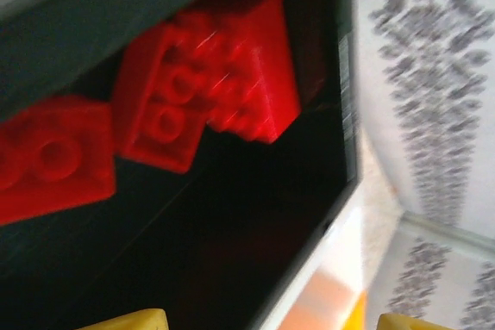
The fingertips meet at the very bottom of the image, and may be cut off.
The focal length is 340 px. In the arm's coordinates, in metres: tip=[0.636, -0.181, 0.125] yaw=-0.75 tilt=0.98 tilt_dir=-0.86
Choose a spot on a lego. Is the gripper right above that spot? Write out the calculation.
Lego: pixel (56, 145)
Going straight down, the gripper lands at: (81, 219)
Offset right in the picture ≈ -0.009 m
Offset up in the picture ≈ 0.041 m
Picture right, in the arm's axes = (cos(yaw), sin(yaw)) = (cos(-0.75), sin(-0.75)) = (0.732, -0.682)
Picture up, in the arm's axes = (-sin(yaw), cos(yaw)) = (0.682, 0.732)
Move = offset right * picture right + offset up * picture up = -0.009 * (0.732, -0.682) + 0.041 * (0.682, 0.732) = (0.021, 0.036) m
New position = tip + move = (0.636, -0.181) + (0.021, 0.036) = (0.657, -0.145) m
Distance to move = sqrt(0.021^2 + 0.036^2) = 0.042 m
Lined up (within 0.02 m)? 0.042 >= 0.02, so no
